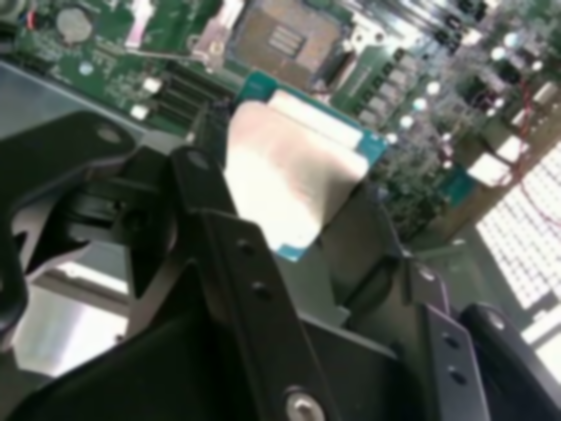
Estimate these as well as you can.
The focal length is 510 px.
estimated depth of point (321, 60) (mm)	303
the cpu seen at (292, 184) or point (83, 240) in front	point (83, 240)
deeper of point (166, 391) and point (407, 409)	point (407, 409)
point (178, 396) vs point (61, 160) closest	point (178, 396)
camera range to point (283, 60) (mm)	301
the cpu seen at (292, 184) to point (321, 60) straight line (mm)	170
